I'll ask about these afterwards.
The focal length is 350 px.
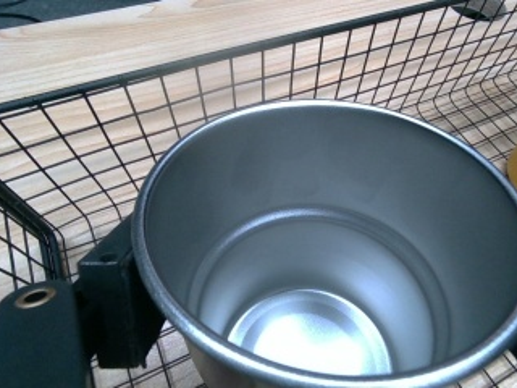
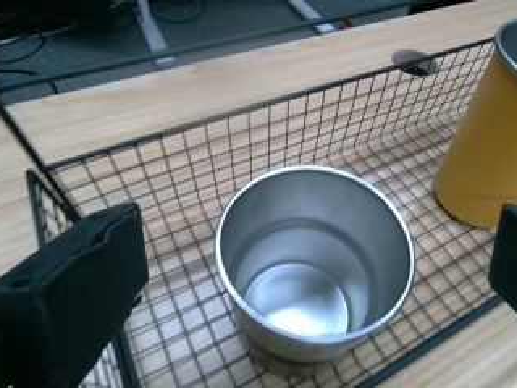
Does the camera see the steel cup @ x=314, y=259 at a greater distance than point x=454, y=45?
nope

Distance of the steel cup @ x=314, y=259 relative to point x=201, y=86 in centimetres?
20.5 cm

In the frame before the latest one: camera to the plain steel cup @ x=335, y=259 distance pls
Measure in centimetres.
11.9 cm

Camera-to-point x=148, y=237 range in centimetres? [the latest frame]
23.3 cm

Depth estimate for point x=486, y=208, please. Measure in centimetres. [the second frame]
21.4 cm

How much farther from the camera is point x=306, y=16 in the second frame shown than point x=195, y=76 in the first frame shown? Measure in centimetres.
138.4 cm

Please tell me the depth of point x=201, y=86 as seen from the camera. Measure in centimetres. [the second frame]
33.2 cm

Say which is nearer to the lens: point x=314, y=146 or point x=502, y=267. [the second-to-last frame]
point x=502, y=267

